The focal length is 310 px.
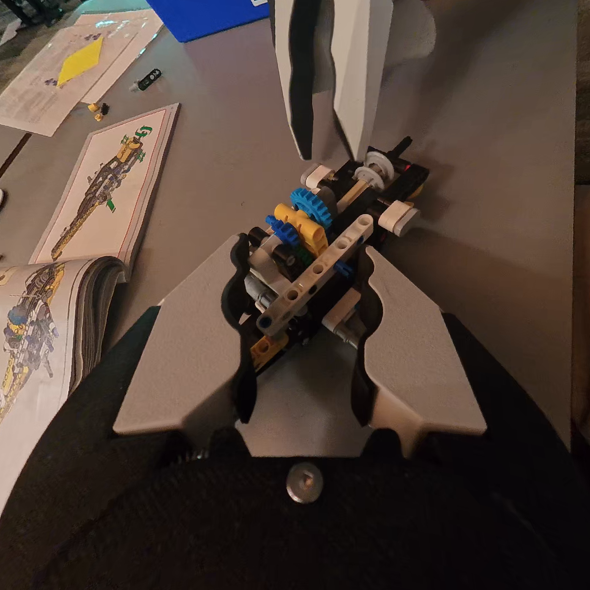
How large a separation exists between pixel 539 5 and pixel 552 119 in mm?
103

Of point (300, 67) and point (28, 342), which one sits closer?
point (300, 67)

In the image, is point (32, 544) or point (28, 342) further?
point (28, 342)

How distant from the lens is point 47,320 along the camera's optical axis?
0.22 meters

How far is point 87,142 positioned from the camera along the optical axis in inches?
13.52

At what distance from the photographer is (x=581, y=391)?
0.494 ft

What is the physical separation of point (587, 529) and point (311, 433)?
4.50 inches

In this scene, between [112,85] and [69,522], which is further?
[112,85]

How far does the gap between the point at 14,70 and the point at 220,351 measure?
4.49m

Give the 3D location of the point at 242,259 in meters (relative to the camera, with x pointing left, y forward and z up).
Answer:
(0.021, 0.124, 0.015)

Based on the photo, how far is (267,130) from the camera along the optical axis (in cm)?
24.1

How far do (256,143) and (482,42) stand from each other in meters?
0.17

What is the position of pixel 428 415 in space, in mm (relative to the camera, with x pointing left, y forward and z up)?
(-28, 65, -25)

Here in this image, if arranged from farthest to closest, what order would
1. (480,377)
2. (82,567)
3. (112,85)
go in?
(112,85) > (480,377) > (82,567)

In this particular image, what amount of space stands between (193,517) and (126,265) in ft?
0.75

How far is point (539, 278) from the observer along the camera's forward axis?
0.444ft

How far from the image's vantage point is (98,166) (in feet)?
1.04

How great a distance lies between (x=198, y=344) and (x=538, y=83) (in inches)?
9.28

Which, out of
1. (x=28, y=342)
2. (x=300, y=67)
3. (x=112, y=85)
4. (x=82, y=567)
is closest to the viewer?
(x=82, y=567)

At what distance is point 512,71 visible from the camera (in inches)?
6.90

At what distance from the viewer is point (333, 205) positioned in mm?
136

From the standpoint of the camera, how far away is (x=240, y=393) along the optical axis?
2.95 inches

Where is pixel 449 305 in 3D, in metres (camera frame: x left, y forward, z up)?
(-0.076, 0.147, -0.004)
